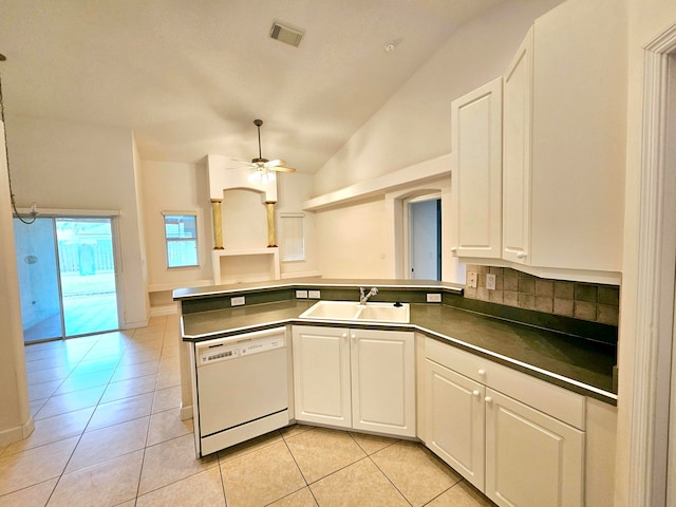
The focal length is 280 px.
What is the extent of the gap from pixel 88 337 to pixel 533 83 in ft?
20.9

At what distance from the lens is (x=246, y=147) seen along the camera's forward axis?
562cm

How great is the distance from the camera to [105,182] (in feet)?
14.9

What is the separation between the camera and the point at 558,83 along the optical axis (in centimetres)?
117

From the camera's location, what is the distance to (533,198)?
4.25ft

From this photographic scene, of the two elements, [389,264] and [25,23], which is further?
[389,264]

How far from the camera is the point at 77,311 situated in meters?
4.76

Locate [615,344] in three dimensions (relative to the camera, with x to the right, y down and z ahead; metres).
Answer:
(1.41, 0.46, 1.41)

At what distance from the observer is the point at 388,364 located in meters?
1.89

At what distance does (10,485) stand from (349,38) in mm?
4875

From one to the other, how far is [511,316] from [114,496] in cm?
268

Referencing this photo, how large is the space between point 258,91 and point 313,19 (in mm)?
1338

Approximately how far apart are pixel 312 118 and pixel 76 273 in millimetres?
4797

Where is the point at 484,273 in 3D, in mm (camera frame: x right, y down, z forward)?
(1083, 145, 2055)

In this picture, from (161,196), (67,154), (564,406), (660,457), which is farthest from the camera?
(161,196)

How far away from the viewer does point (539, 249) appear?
4.24 feet

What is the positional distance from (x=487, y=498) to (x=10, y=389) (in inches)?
132

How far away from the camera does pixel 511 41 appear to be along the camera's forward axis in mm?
2965

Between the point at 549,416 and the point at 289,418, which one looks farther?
the point at 289,418

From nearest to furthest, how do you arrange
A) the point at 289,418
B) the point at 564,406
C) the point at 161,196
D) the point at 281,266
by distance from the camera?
the point at 564,406, the point at 289,418, the point at 161,196, the point at 281,266

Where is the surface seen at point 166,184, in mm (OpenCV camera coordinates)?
(-3549, -1430, 5738)

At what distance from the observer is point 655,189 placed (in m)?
0.87

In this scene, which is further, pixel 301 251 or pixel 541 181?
pixel 301 251
